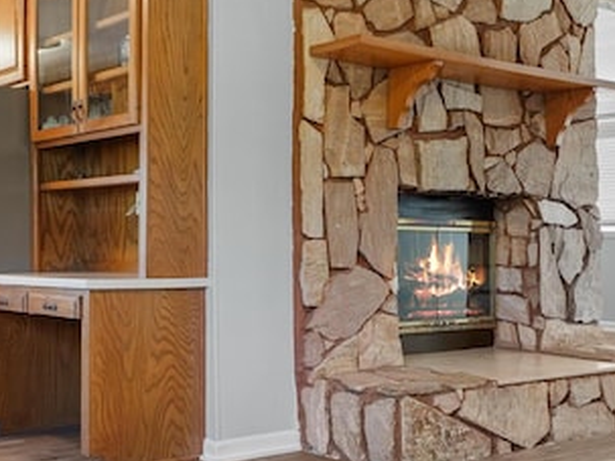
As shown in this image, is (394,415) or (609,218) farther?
(609,218)

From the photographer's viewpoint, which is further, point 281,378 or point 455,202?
point 455,202

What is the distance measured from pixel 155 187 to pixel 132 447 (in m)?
0.98

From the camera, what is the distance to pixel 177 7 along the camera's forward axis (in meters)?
3.68

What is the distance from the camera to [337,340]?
4.06 m

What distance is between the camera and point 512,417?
4.04 meters

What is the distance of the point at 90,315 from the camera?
3.37 meters

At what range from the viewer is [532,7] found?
502cm

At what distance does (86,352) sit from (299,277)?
998mm

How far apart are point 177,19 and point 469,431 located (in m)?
1.98

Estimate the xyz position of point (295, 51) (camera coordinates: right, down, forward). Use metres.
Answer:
(-0.05, -0.74, 3.98)

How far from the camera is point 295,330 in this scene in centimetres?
397

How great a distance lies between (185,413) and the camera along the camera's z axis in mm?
3639

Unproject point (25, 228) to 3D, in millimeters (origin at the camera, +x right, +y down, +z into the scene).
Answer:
(-1299, -9, 4284)

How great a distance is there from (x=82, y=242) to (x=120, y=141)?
58 cm

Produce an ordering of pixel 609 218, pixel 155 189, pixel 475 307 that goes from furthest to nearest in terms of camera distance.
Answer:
pixel 609 218
pixel 475 307
pixel 155 189

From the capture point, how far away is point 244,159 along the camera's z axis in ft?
12.5

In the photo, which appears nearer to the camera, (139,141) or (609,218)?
(139,141)

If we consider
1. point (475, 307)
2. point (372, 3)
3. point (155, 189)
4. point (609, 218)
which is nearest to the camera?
point (155, 189)

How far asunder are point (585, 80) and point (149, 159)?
2.31 metres

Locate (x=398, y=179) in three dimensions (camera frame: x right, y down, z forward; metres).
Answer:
(0.40, -0.23, 4.32)

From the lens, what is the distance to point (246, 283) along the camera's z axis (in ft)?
12.5

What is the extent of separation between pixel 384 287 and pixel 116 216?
4.12ft
